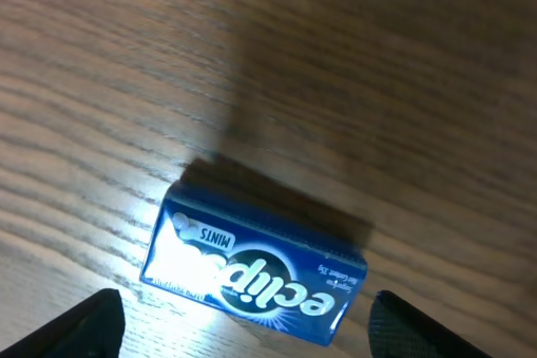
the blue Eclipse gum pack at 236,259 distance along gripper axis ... 1.1 inches
